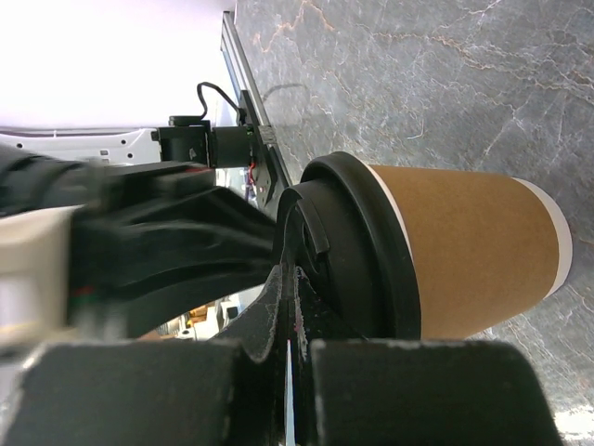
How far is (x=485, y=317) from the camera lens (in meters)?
0.123

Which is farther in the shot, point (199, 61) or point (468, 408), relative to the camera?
point (199, 61)

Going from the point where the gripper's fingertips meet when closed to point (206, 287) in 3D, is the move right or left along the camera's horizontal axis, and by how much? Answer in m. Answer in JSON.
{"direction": "left", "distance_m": 0.040}

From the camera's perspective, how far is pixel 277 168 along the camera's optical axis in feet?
1.565

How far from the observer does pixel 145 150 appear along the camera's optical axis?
481 mm

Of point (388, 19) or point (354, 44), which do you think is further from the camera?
point (354, 44)

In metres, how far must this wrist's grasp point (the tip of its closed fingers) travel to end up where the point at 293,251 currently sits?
0.012

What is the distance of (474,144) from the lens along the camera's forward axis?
18.5 cm

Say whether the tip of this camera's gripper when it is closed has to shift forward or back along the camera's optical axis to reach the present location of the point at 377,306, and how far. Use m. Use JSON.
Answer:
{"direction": "back", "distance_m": 0.047}

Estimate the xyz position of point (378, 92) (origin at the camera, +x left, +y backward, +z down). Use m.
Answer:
(-0.059, -0.257, -0.093)

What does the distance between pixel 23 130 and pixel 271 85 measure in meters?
0.618

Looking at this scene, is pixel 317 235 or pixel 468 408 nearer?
pixel 468 408

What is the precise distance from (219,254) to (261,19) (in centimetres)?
42.6

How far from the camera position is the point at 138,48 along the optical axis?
0.700 meters

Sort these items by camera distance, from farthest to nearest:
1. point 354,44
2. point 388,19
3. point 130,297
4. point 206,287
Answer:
point 354,44 > point 388,19 > point 206,287 > point 130,297

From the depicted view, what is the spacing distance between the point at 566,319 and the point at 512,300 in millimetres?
47

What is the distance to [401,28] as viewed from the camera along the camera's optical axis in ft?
0.743

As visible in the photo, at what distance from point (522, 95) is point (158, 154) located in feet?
1.440

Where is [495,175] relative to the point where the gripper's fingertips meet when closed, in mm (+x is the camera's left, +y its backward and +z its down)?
(-87, -5, -41)

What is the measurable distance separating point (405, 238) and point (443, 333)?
0.035 meters

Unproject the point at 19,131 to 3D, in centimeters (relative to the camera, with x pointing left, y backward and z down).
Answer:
(58.7, -76.2, -19.6)

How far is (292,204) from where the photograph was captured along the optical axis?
5.20 inches

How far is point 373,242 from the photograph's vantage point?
0.102 metres

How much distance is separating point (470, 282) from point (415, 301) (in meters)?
0.024

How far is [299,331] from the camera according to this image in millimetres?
84

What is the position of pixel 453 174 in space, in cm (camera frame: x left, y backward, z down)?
(-6.0, -13.8, -1.9)

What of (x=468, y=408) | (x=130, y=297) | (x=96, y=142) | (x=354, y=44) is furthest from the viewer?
(x=96, y=142)
